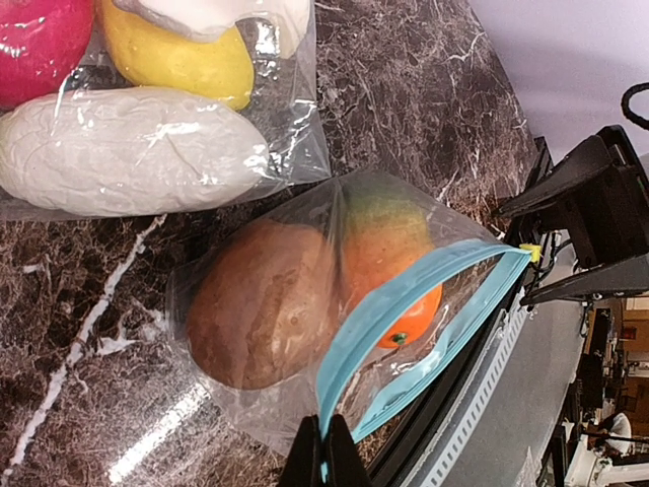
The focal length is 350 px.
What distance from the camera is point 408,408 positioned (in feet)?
0.876

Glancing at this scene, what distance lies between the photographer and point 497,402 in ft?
1.198

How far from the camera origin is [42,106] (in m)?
0.095

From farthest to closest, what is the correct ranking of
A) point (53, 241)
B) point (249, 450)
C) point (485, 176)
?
point (485, 176)
point (249, 450)
point (53, 241)

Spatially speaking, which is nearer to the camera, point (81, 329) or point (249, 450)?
point (81, 329)

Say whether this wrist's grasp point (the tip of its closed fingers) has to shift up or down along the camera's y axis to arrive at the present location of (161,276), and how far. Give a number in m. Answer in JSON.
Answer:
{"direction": "up", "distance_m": 0.038}

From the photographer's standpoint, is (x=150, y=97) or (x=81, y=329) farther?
(x=81, y=329)

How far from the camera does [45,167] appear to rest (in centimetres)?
9.6

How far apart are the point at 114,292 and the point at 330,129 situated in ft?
0.573

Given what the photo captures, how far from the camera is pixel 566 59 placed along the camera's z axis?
0.431 metres

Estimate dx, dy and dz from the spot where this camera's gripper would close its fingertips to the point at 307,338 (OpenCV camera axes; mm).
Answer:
(-6, -17, 42)

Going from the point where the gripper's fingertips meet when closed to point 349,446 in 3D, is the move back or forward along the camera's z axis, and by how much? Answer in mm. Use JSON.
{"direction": "back", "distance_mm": 20}

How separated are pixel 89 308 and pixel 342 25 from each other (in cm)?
27.9

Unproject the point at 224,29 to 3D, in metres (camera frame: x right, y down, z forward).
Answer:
(-0.038, -0.090, 0.124)

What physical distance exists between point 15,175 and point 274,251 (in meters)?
0.111

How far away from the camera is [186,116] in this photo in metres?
0.119

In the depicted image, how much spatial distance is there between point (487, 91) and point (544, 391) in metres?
0.500

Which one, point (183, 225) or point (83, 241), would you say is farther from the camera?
point (183, 225)

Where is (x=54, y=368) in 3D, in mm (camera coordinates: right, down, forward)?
(-126, 60, 128)

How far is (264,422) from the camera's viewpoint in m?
0.188

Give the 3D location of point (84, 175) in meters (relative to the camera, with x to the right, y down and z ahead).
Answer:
(-0.083, -0.025, 0.104)

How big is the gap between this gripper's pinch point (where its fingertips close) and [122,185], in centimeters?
10.7

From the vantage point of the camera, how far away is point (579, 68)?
0.426 metres

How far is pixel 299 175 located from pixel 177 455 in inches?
6.45

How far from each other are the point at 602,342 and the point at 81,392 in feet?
12.588

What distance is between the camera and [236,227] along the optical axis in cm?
19.2

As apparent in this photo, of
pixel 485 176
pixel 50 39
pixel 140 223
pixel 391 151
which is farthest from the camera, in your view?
pixel 485 176
